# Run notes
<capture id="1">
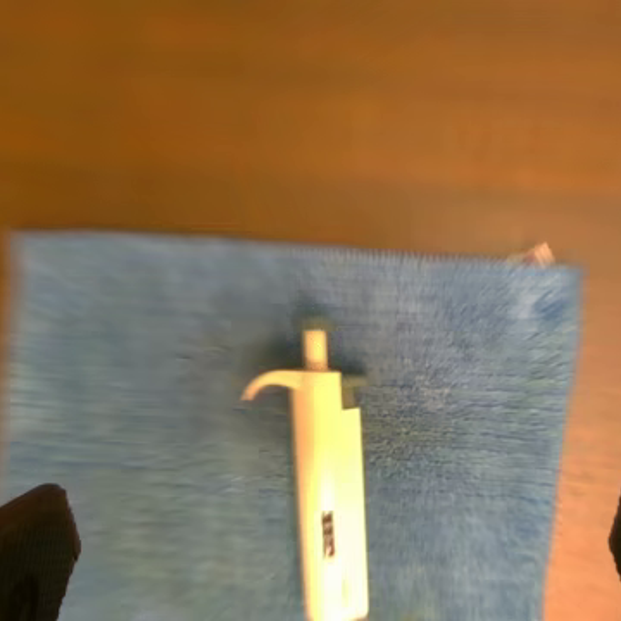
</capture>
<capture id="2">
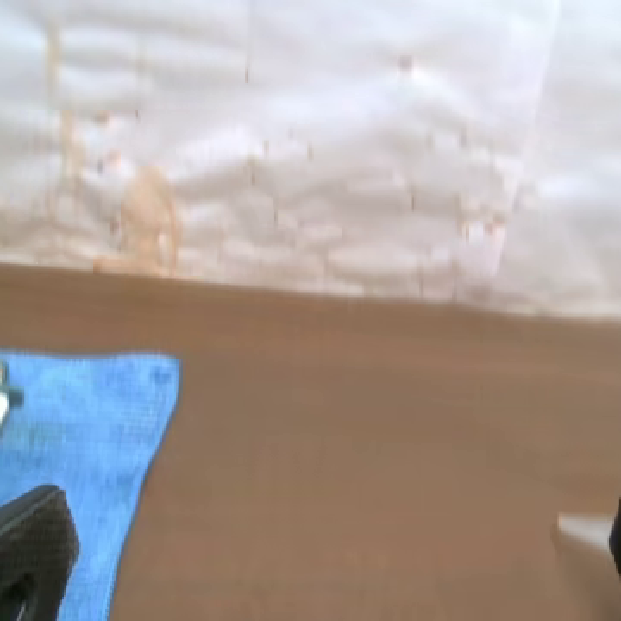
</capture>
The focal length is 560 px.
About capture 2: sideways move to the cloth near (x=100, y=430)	6.6 inches left
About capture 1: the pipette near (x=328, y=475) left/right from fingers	0.4 inches left
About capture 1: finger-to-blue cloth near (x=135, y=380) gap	8.4 inches
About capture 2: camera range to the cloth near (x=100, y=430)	14.8 inches
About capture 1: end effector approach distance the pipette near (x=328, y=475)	5.0 inches
